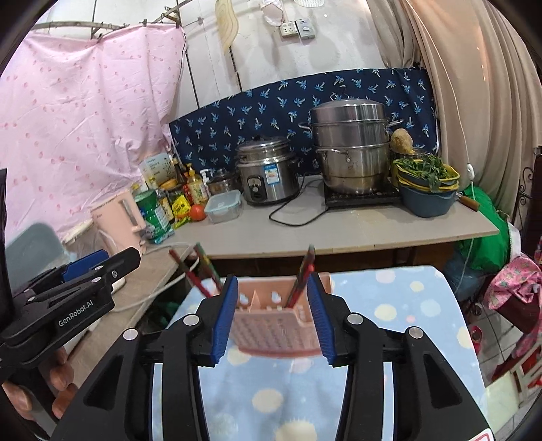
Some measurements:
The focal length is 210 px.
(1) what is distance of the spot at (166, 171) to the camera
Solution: 1054 mm
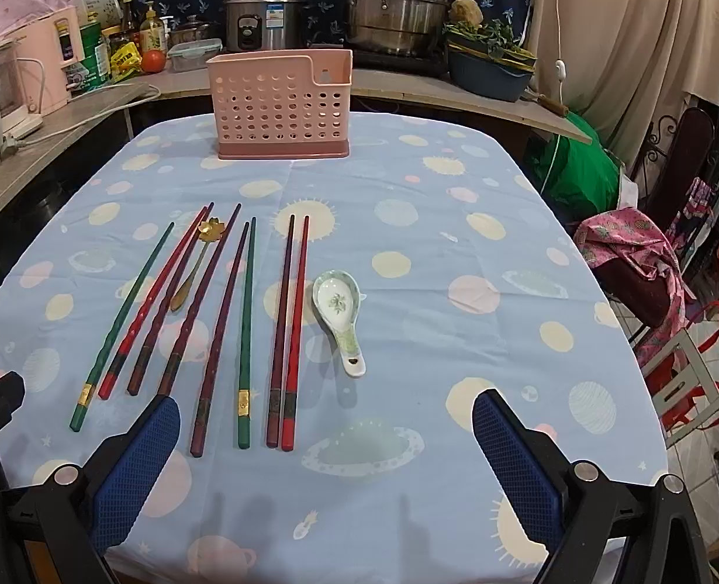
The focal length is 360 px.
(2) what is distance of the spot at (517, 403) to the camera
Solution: 238 mm
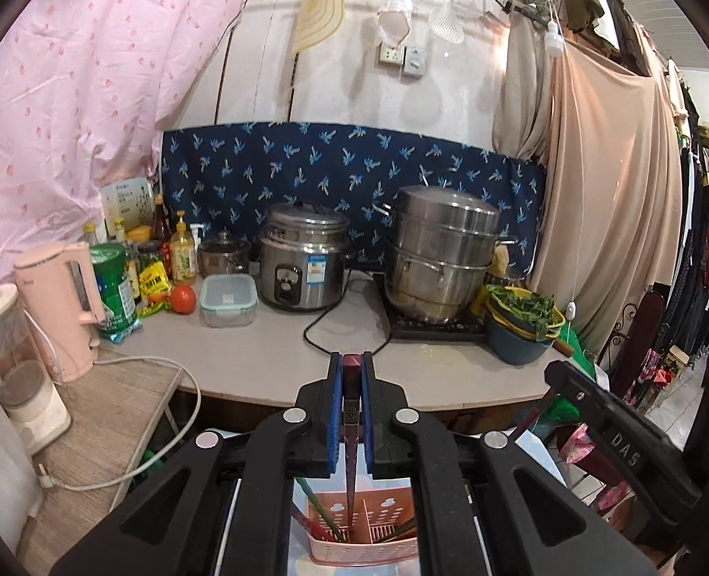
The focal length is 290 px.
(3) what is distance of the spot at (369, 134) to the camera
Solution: 824 mm
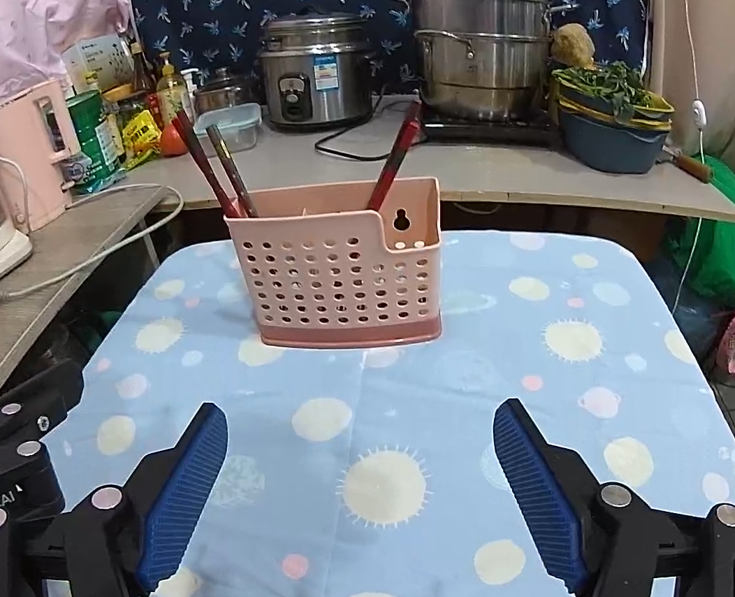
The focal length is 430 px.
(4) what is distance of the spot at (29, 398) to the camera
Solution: 109 mm
